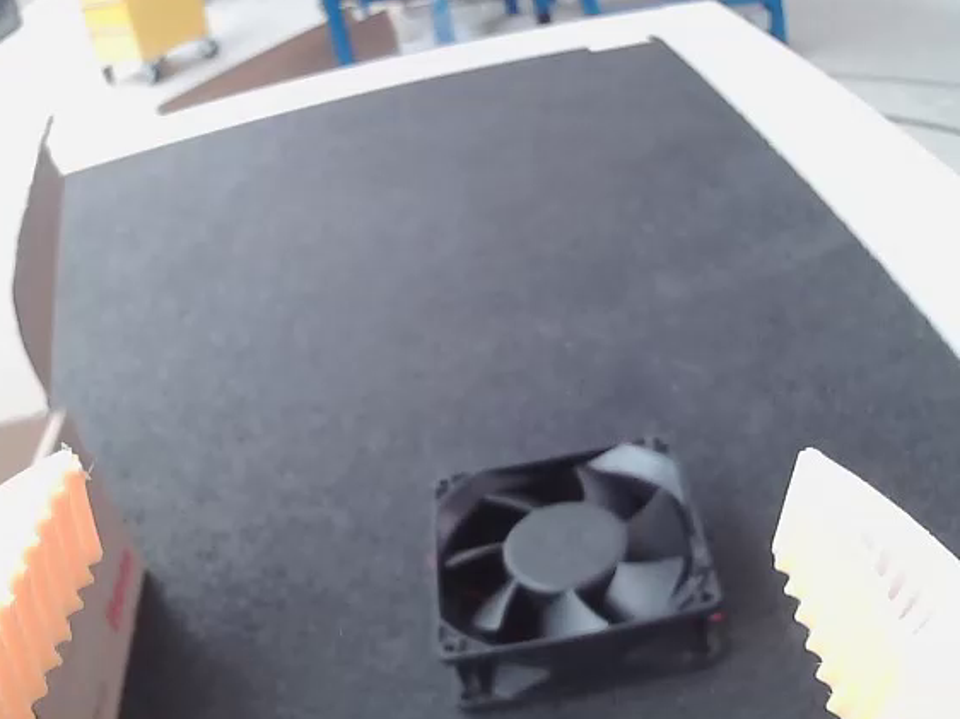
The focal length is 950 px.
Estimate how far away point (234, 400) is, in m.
0.501
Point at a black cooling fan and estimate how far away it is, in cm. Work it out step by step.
Location: (578, 579)
Edge pixels: (437, 598), (706, 546)
Span in pixels = √((706 - 437)² + (598 - 546)²) = 274 px
True span ≈ 9.3 cm
Depth = focal length × true span / span in pixels = 950 × 9.3 / 274 = 32.2 cm
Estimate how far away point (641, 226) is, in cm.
56.8
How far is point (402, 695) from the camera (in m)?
0.311
